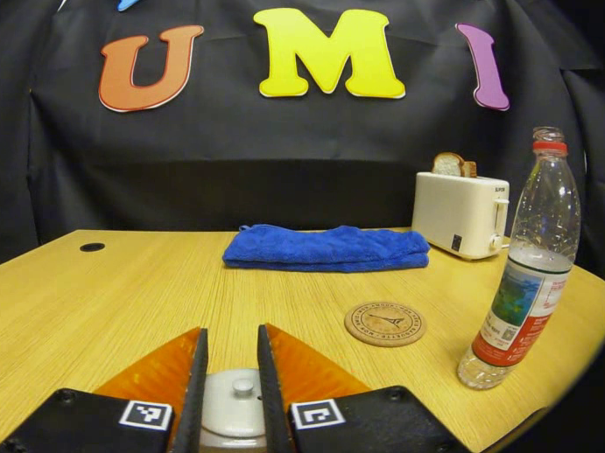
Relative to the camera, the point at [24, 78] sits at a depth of 0.38 m.
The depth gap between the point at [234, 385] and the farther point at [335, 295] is 0.24 m.
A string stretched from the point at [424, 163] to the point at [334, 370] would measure 0.60 m.
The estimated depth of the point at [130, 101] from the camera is 0.51 m.
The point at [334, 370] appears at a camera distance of 0.10 m.
